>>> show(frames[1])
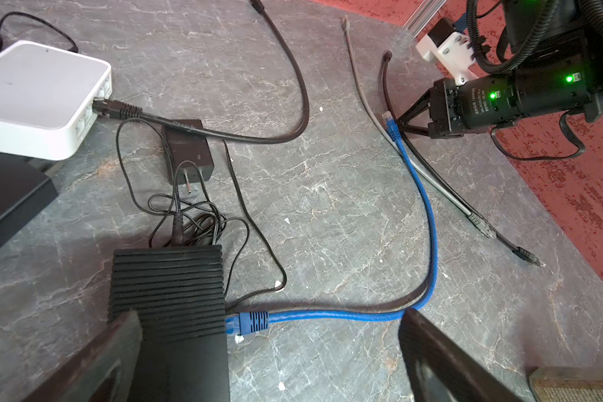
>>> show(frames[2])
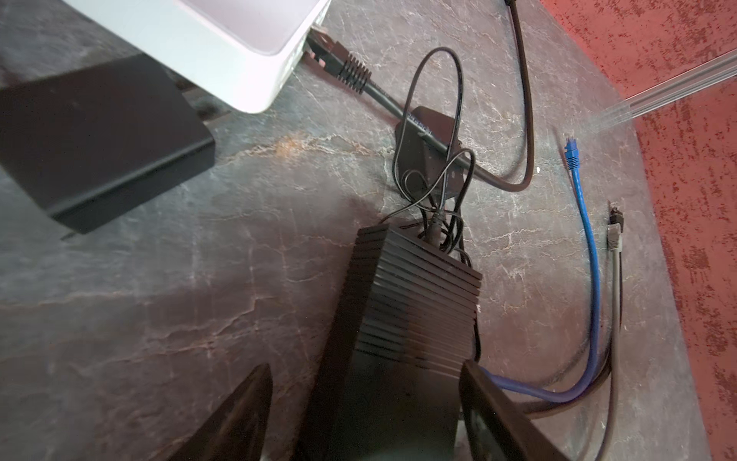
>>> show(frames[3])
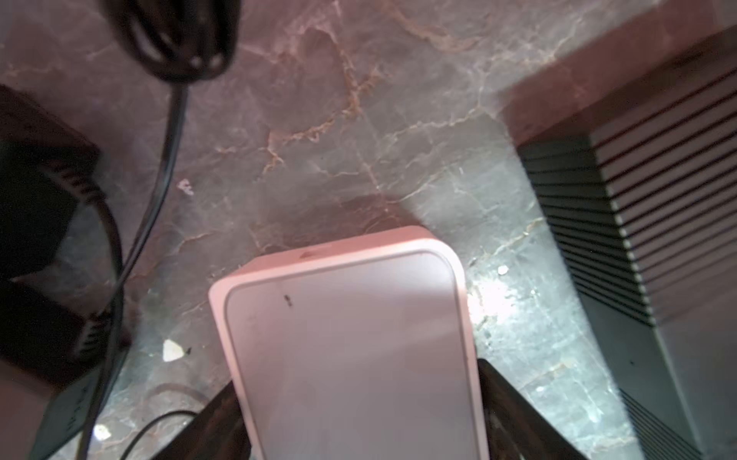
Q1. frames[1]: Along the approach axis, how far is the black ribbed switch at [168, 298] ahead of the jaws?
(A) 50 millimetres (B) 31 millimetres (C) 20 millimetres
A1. A

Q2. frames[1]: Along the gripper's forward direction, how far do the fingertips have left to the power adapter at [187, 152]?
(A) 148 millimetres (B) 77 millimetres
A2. A

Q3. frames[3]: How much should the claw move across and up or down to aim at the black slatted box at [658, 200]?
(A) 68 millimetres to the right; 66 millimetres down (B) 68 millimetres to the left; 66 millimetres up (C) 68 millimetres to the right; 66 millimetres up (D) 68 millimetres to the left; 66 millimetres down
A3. C

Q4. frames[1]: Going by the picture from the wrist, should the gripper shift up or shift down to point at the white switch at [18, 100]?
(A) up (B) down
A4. A

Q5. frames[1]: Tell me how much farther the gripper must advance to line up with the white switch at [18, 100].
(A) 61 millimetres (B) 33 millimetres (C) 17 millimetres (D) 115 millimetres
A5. D

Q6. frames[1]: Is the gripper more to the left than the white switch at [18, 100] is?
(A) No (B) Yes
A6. A

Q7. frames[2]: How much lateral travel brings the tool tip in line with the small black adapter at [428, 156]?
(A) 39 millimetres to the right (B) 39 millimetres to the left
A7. A

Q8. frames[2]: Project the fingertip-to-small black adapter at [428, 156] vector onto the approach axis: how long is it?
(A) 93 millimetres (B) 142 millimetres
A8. A

